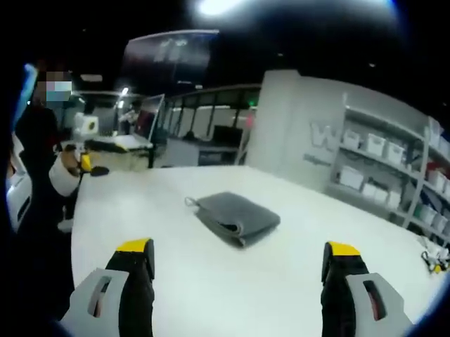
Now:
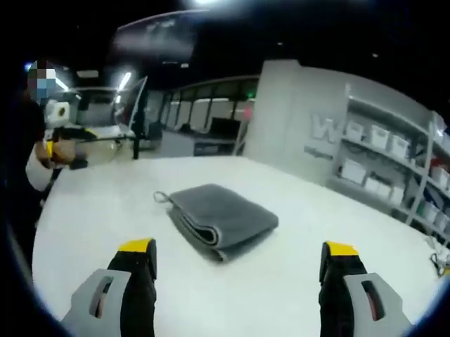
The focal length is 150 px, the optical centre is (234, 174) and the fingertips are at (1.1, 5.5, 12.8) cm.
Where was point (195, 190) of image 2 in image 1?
[216, 196]
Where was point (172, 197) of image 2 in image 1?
[200, 202]
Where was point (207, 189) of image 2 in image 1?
[225, 195]
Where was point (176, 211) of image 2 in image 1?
[205, 212]
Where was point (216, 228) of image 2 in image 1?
[239, 223]
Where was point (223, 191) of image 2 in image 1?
[237, 197]
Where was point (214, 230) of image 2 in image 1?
[237, 224]
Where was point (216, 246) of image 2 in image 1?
[239, 235]
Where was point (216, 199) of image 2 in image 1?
[233, 203]
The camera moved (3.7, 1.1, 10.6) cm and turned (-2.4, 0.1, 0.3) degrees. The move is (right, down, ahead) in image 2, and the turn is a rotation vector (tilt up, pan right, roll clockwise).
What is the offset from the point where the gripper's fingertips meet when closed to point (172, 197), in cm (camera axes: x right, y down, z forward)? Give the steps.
Match in image 1: (200, 202)
Lens distortion: too large to triangulate
Depth by eye ≈ 29.0 cm
Right of the camera ≈ -12.9 cm
Down from the camera ≈ 4.7 cm
Offset = (right, down, depth) - fingertips = (-12.9, 4.7, 29.0) - (1.1, 5.5, 12.8) = (-14.0, -0.8, 16.2) cm
Between the fingers? no
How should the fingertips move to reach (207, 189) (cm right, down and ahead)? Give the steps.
Match in image 1: (225, 195)
Lens distortion: small
Corrected for the turn = (225, 195) rotated by (2.4, -0.1, -0.3) degrees = (225, 189)
Shift in x = 225 - 207 = 18 px
Pixels from centre = 225 - 234 = -9 px
Depth = (focal length × move right - pixels from centre × move ahead) / shift = (150 × 3.7 - (-9) × 10.6) / 18 = (555 - (-95.4)) / 18 = 650.4 / 18 = 36.1 cm
Right of the camera = (x - centre x) × depth / focal length = (207 - 234) × 36.1 / 150 = -6.5 cm
Down from the camera = (y - centre y) × depth / focal length = (189 - 174) × 36.1 / 150 = 3.6 cm
Offset = (right, down, depth) - fingertips = (-6.5, 3.6, 36.1) - (1.1, 5.5, 12.8) = (-7.6, -1.9, 23.3) cm
Between the fingers? no
